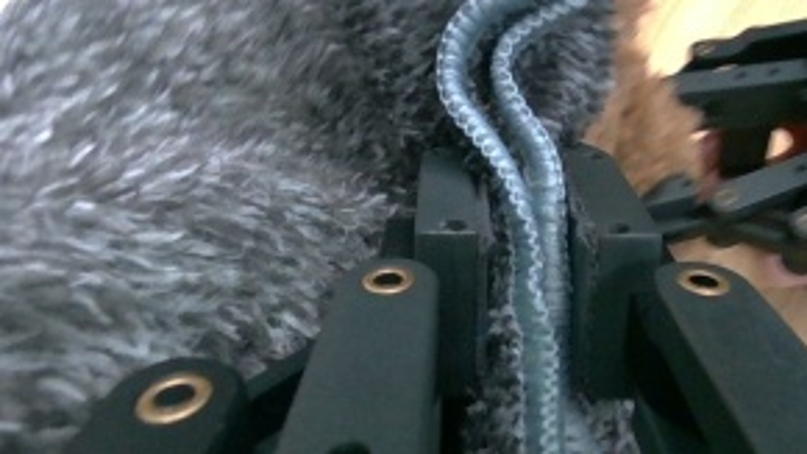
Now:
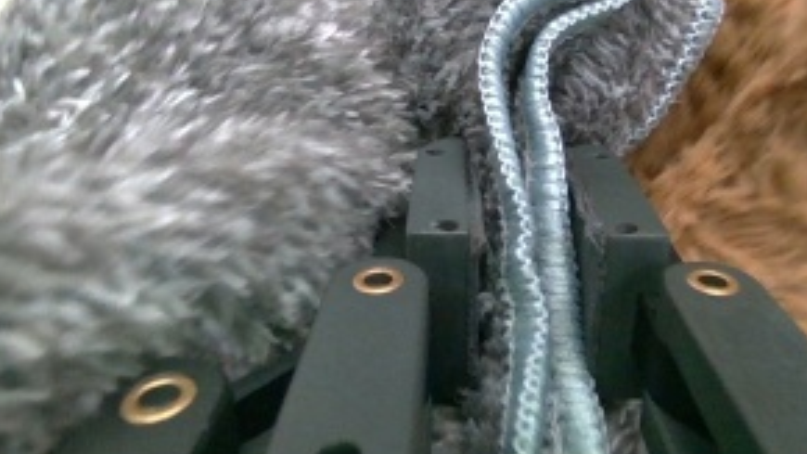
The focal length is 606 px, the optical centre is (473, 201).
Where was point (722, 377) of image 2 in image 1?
on the gripper
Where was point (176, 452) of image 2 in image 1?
on the gripper
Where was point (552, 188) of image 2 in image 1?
moved
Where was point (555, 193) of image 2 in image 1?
moved
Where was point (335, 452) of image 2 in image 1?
on the gripper
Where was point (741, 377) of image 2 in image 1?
on the gripper
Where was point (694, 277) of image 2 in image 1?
on the gripper
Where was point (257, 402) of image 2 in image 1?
on the gripper
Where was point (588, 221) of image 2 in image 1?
on the gripper
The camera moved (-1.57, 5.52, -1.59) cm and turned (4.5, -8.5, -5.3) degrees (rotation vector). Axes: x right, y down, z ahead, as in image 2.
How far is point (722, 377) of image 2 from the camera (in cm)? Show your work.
Match in image 1: it moves with the camera, so can't triangulate
Depth by eye: about 6.0 cm
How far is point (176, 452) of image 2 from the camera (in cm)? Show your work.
Match in image 1: it moves with the camera, so can't triangulate
Depth by eye: about 5.5 cm
